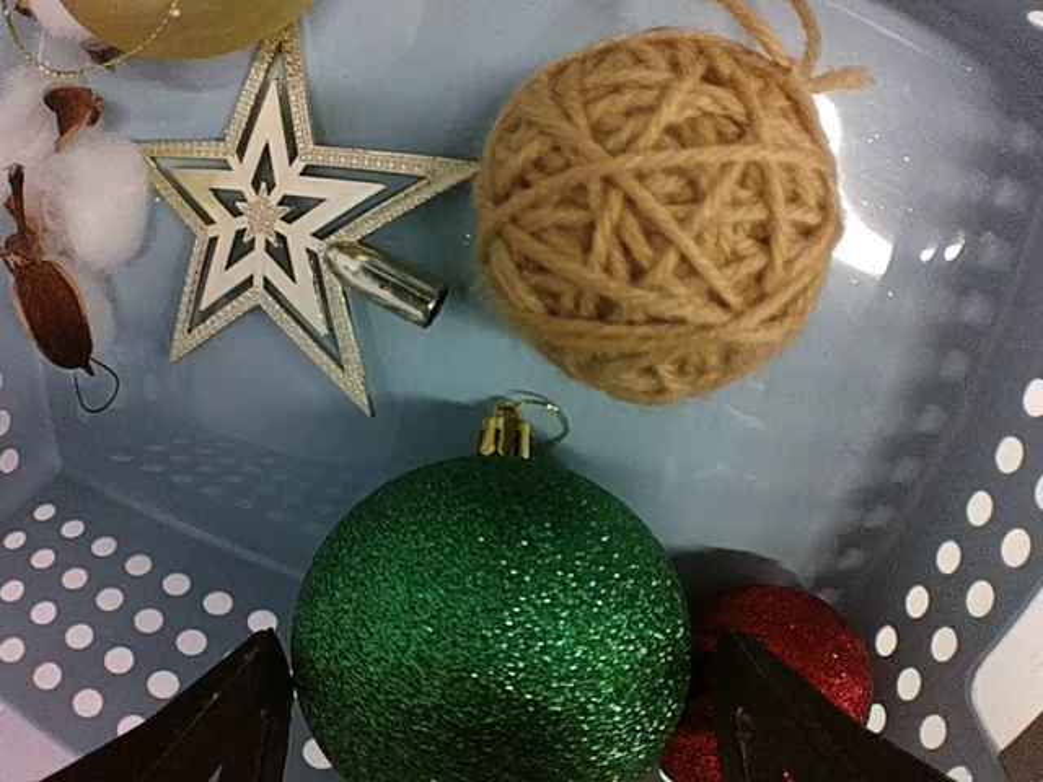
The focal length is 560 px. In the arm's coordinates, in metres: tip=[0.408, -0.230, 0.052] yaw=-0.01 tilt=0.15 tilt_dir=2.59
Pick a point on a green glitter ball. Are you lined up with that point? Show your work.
Green glitter ball: pixel (491, 623)
Going straight down, the gripper lands at: (504, 668)
Offset right in the picture ≈ -0.001 m
Offset up in the picture ≈ 0.020 m
Picture right, in the arm's axes = (cos(yaw), sin(yaw)) = (cos(-0.01), sin(-0.01)) = (1.000, -0.010)
Picture up, in the arm's axes = (-sin(yaw), cos(yaw)) = (0.010, 1.000)
Move = offset right · picture right + offset up · picture up = -0.001 · (1.000, -0.010) + 0.020 · (0.010, 1.000) = (-0.001, 0.020) m
New position = tip + move = (0.408, -0.230) + (-0.001, 0.020) = (0.407, -0.210) m
Distance to move = √((-0.001)² + 0.020²) = 0.02002 m
Lined up (within 0.02 m)? 0.02002 ≥ 0.02, so no
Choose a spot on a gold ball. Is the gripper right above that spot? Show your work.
Gold ball: pixel (207, 28)
Going straight down, the gripper lands at: (504, 668)
Offset right in the picture ≈ -0.045 m
Offset up in the picture ≈ 0.110 m
Picture right, in the arm's axes = (cos(yaw), sin(yaw)) = (cos(-0.01), sin(-0.01)) = (1.000, -0.010)
Picture up, in the arm's axes = (-sin(yaw), cos(yaw)) = (0.010, 1.000)
Move = offset right · picture right + offset up · picture up = -0.045 · (1.000, -0.010) + 0.110 · (0.010, 1.000) = (-0.044, 0.110) m
New position = tip + move = (0.408, -0.230) + (-0.044, 0.110) = (0.364, -0.120) m
Distance to move = √((-0.044)² + 0.110²) = 0.118 m
Lined up (within 0.02 m)? 0.118 ≥ 0.02, so no
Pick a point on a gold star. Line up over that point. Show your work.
Gold star: pixel (266, 196)
Going straight down, the gripper lands at: (504, 668)
Offset right in the picture ≈ -0.056 m
Offset up in the picture ≈ 0.081 m
Picture right, in the arm's axes = (cos(yaw), sin(yaw)) = (cos(-0.01), sin(-0.01)) = (1.000, -0.010)
Picture up, in the arm's axes = (-sin(yaw), cos(yaw)) = (0.010, 1.000)
Move = offset right · picture right + offset up · picture up = -0.056 · (1.000, -0.010) + 0.081 · (0.010, 1.000) = (-0.055, 0.082) m
New position = tip + move = (0.408, -0.230) + (-0.055, 0.082) = (0.353, -0.148) m
Distance to move = √((-0.055)² + 0.082²) = 0.099 m
Lined up to begin with (within 0.02 m)? 0.099 ≥ 0.02, so no
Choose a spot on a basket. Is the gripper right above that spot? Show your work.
Basket: pixel (871, 468)
Going straight down, the gripper lands at: (504, 668)
Offset right in the picture ≈ 0.087 m
Offset up in the picture ≈ 0.020 m
Picture right, in the arm's axes = (cos(yaw), sin(yaw)) = (cos(-0.01), sin(-0.01)) = (1.000, -0.010)
Picture up, in the arm's axes = (-sin(yaw), cos(yaw)) = (0.010, 1.000)
Move = offset right · picture right + offset up · picture up = 0.087 · (1.000, -0.010) + 0.020 · (0.010, 1.000) = (0.087, 0.019) m
New position = tip + move = (0.408, -0.230) + (0.087, 0.019) = (0.495, -0.211) m
Distance to move = √(0.087² + 0.019²) = 0.089 m
Lined up (within 0.02 m)? 0.089 ≥ 0.02, so no
